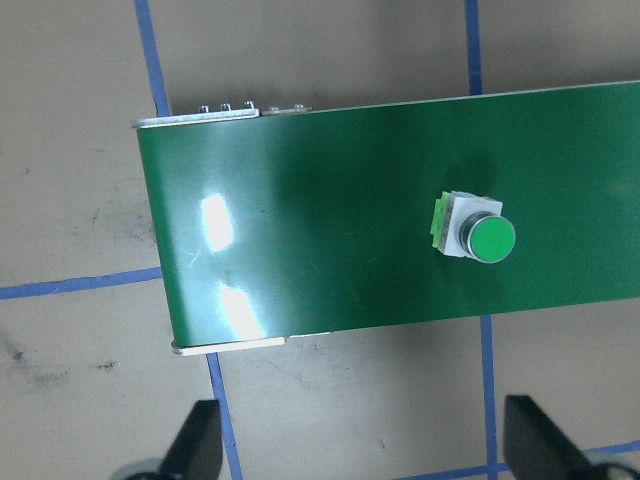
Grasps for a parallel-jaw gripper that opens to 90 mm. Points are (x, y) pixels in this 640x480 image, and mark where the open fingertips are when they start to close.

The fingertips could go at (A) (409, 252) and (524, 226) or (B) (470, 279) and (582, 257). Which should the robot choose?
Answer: A

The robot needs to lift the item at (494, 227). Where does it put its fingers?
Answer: [[419, 248], [509, 198]]

